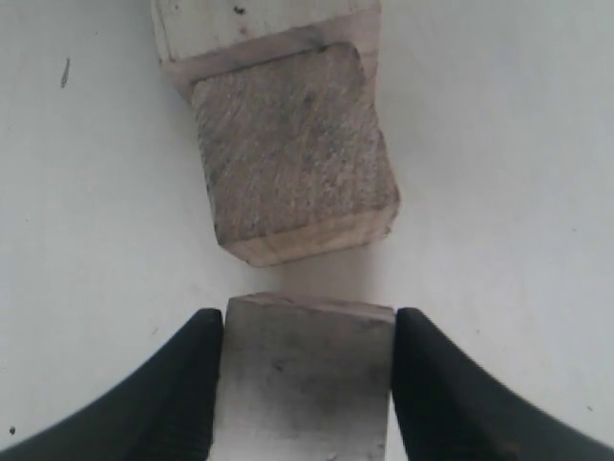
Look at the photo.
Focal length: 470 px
The smallest cube at (305, 389) within 4 centimetres of the fingers' ends? (Y/N)
Y.
